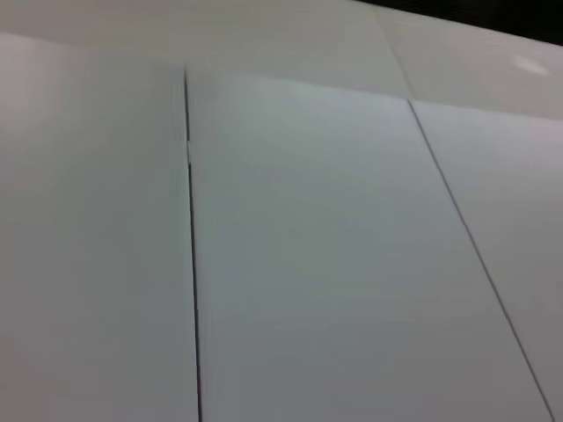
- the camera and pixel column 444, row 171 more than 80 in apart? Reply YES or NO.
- NO
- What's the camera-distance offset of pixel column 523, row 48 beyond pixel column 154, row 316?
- 33.6 in
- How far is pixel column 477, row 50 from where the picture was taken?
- 50.4 in
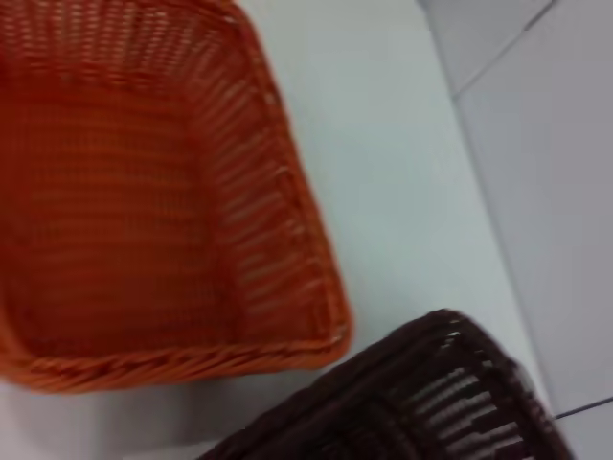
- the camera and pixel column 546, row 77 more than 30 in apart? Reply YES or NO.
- NO
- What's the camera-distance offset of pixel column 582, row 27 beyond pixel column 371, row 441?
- 5.6 in
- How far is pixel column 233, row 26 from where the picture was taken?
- 16.8 in
